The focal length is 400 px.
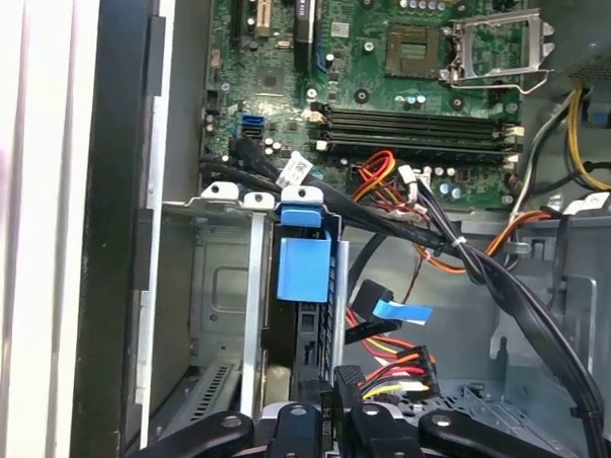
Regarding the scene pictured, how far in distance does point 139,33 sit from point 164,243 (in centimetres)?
12.2

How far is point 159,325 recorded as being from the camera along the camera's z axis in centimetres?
22.9

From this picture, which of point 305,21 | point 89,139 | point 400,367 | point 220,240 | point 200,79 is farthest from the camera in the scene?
point 220,240

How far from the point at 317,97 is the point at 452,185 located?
4.89 inches

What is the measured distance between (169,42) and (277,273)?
103 mm

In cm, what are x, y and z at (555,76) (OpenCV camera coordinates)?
(17.9, -10.9, 28.6)

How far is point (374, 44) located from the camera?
0.313m

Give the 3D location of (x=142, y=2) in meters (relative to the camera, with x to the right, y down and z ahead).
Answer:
(-0.062, -0.087, 0.152)

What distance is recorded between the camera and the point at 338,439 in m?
0.129

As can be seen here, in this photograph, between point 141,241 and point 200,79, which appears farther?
point 200,79

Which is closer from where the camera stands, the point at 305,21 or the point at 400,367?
the point at 400,367

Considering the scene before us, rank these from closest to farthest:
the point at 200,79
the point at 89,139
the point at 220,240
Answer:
the point at 89,139 < the point at 200,79 < the point at 220,240

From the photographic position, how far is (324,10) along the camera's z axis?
313mm

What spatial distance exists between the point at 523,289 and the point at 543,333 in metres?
0.036

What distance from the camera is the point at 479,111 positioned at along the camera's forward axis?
31.4 centimetres

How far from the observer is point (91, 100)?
0.495 feet

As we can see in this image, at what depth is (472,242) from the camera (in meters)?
0.321

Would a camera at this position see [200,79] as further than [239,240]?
No

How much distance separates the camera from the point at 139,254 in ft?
0.508

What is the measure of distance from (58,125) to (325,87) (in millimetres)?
219

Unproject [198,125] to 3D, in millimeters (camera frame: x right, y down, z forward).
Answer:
(-80, -77, 298)

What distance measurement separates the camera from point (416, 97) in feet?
1.014

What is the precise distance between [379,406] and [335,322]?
61 millimetres
